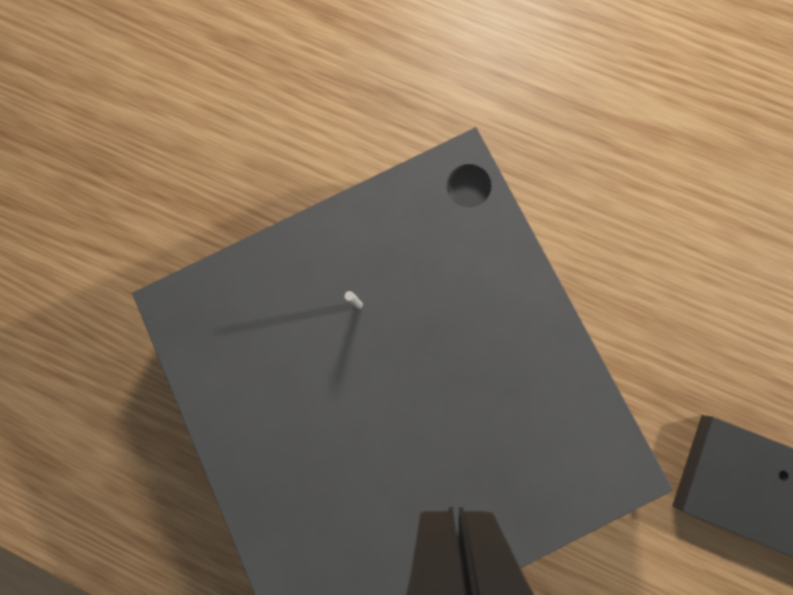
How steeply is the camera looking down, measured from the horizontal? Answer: 82°.
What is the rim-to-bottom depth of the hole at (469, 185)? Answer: 11 millimeters.
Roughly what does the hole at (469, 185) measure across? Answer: 24 millimeters.
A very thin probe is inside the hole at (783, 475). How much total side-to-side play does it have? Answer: 6 millimeters.
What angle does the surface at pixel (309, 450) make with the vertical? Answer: 90°.
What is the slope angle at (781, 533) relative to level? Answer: 0°.
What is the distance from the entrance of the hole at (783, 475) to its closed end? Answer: 6 millimeters.
